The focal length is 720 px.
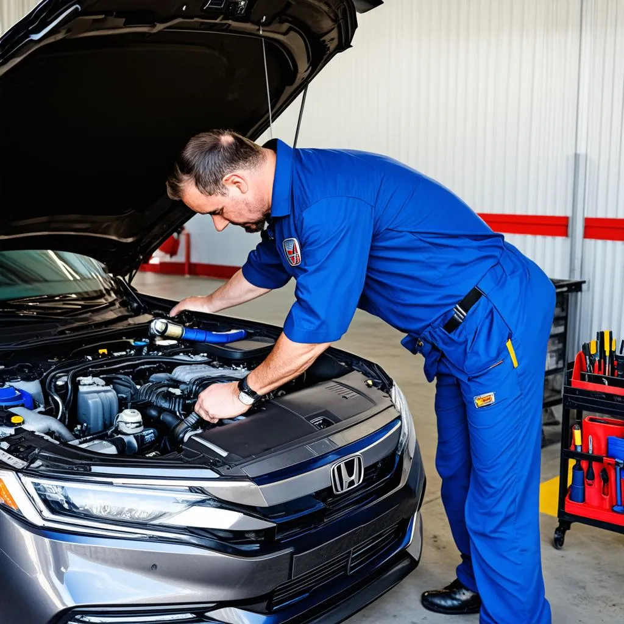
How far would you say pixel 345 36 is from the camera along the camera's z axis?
8.00ft

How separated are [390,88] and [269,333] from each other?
5191 millimetres

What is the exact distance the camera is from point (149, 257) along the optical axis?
10.6 ft

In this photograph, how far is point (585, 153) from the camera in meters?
4.84

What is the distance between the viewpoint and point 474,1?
617 cm

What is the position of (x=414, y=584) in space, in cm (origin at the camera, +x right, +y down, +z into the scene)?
(35, 94, 248)

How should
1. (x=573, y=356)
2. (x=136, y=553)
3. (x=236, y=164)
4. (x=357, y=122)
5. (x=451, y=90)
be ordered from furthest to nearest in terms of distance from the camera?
(x=357, y=122), (x=451, y=90), (x=573, y=356), (x=236, y=164), (x=136, y=553)

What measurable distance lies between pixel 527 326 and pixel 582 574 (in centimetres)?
112

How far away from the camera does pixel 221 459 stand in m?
1.69

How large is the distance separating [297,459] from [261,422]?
0.18 metres

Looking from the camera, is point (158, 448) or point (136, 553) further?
point (158, 448)

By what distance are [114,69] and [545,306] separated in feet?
5.00

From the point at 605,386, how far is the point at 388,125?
522 centimetres

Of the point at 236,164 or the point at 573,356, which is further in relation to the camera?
the point at 573,356

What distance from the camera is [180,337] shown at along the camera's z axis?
8.62 ft

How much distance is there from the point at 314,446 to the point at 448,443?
0.61m

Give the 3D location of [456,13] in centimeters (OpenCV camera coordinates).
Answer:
(128, -264, 636)

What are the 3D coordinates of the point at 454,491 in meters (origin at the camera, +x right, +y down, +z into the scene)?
(0.45, 0.57, 2.28)

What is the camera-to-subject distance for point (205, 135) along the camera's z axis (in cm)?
185

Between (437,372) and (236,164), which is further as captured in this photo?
(437,372)

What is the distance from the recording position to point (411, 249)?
1.96 metres

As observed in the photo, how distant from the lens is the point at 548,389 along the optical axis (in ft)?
13.1

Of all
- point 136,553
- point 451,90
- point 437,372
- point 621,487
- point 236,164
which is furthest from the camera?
point 451,90
